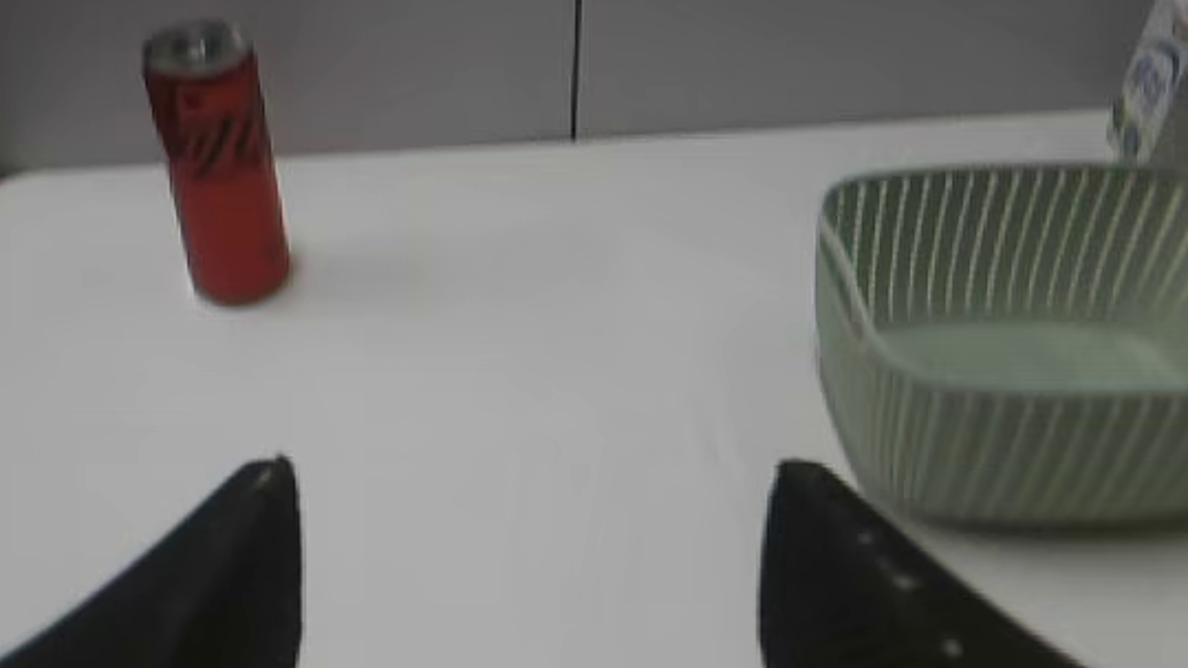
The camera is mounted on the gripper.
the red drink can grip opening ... 5.2 centimeters
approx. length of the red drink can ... 15.1 centimeters
